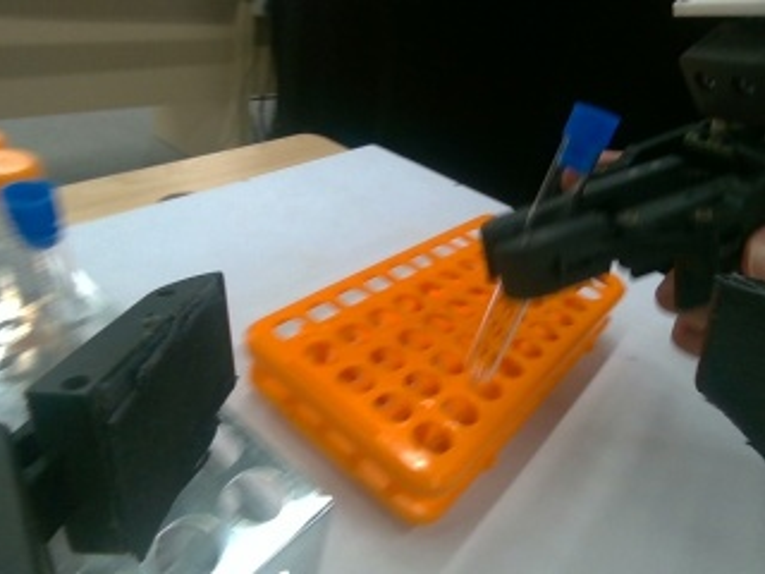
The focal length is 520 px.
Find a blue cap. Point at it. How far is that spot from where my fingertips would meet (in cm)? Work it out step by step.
Where the fingertips would meet: pixel (456, 296), depth ~ 11.2 cm
Blue cap: pixel (29, 197), depth ~ 16.7 cm
Forward = object depth - fingertip depth = 16.7 - 11.2 = 5.5 cm
Right of the fingertips ~ -13.4 cm
Down from the fingertips ~ -3.1 cm
Distance = sqrt(forward**2 + right**2 + down**2) = sqrt(5.5**2 + (-13.4)**2 + (-3.1)**2) = 14.8 cm
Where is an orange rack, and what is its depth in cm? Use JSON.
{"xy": [359, 350], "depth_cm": 25.7}
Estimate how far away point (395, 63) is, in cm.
133.2
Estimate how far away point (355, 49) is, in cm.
139.7
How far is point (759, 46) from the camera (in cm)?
18.0
